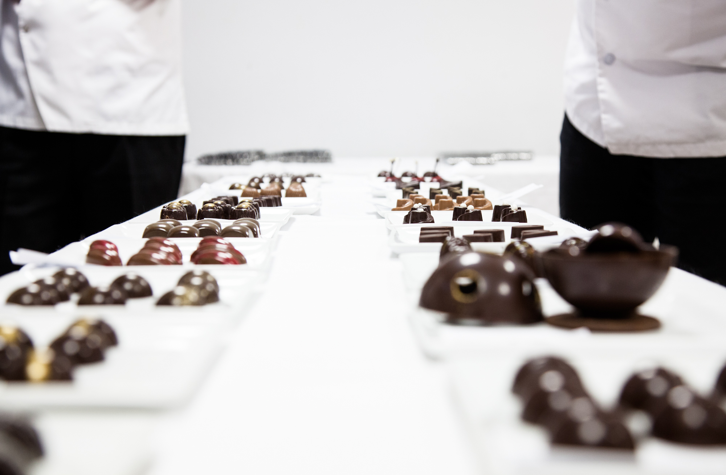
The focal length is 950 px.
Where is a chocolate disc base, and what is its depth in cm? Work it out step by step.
Location: (604, 323)
Edge pixels: (544, 320), (659, 324)
Apparent size = √((659 − 544)² + (324 − 320)²) = 115 px
Physical size ≈ 8.0 cm
Depth = focal length × physical size ÷ apparent size = 950 × 8.0 ÷ 115 = 66.1 cm
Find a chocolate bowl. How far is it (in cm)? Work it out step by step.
Location: (607, 286)
Edge pixels: (553, 287), (662, 281)
Apparent size = √((662 − 553)² + (287 − 281)²) = 109 px
Physical size ≈ 7.5 cm
Depth = focal length × physical size ÷ apparent size = 950 × 7.5 ÷ 109 = 65.4 cm
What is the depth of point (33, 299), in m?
0.695
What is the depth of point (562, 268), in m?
0.664
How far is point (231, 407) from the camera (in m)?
0.558
